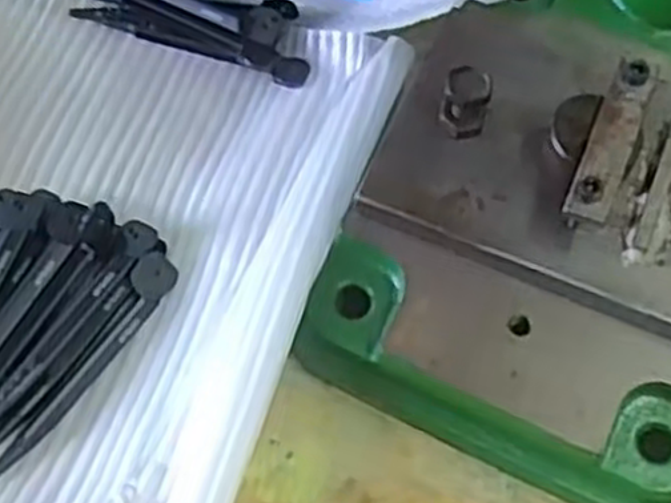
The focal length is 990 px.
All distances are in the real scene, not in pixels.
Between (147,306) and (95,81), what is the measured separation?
114 mm

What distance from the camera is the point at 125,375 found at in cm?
38.3

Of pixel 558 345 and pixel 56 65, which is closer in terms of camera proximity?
pixel 558 345

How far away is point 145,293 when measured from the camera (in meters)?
0.394

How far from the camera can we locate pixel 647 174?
366 millimetres

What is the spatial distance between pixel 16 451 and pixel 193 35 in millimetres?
192

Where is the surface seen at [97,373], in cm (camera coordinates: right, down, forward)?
(-9.0, 4.5, 38.3)

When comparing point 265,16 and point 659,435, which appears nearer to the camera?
point 659,435

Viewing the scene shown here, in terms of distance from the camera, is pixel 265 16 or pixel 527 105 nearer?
pixel 527 105

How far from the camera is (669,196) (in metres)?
0.362

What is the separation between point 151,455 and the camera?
0.358m

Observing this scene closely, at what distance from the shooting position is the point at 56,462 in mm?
366

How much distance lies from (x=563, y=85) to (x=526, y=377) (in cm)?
11.9

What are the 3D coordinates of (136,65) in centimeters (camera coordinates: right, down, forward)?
(-9.0, -8.4, 44.5)

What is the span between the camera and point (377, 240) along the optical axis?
372 millimetres

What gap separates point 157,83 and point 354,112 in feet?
0.309

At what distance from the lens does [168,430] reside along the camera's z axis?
36.3 cm

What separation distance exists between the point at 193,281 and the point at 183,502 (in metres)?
0.091

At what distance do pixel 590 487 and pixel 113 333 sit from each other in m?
0.185

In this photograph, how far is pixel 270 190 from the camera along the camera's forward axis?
16.00 inches

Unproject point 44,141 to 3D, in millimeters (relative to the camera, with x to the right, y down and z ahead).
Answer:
(-125, -48, 427)
